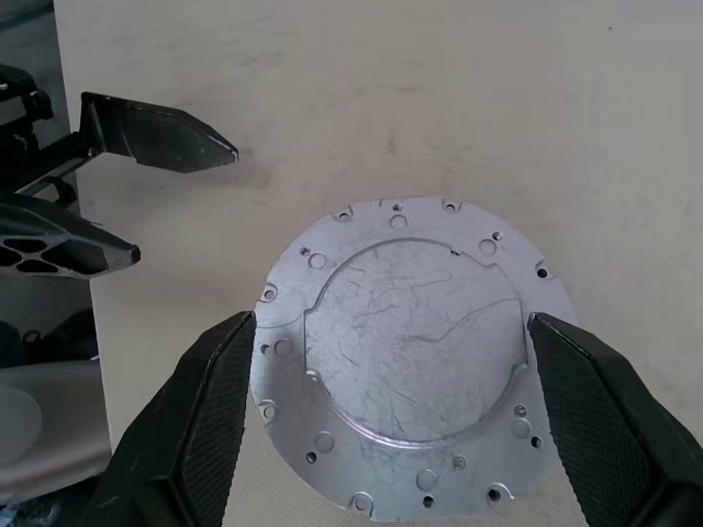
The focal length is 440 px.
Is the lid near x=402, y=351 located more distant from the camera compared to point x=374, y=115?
no
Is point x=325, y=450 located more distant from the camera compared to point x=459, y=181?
no
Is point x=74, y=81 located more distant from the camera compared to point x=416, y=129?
yes
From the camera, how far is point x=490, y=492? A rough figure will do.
The camera is 10 centimetres from point x=490, y=492.
